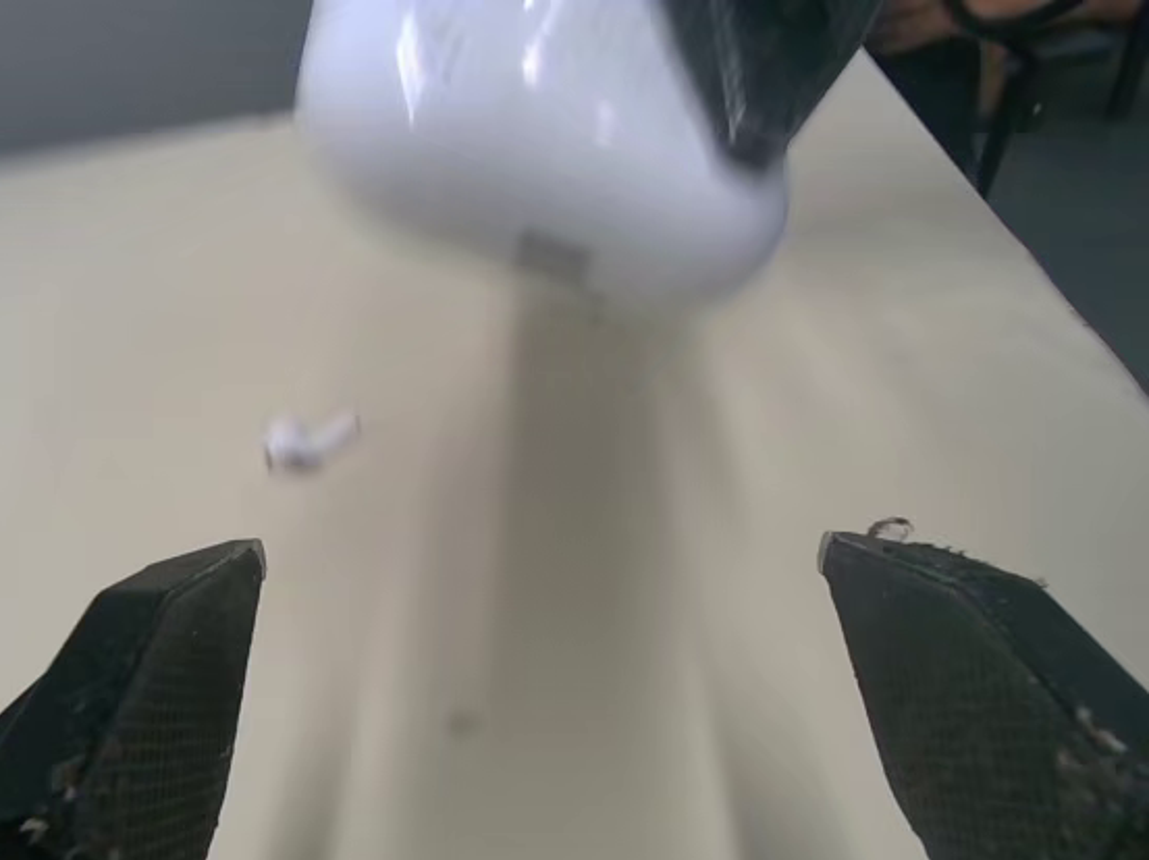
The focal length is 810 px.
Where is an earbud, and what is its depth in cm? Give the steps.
Location: (312, 439)
Opposite edges: (262, 448), (349, 442)
Size in the image = sqrt((349 - 262)**2 + (448 - 442)**2) = 87 px
True size ~ 2.9 cm
Depth = focal length * true size / size in the image = 810 * 2.9 / 87 = 27.0 cm
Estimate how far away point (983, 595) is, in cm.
7.1
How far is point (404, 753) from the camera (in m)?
0.171
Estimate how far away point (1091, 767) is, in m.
0.057
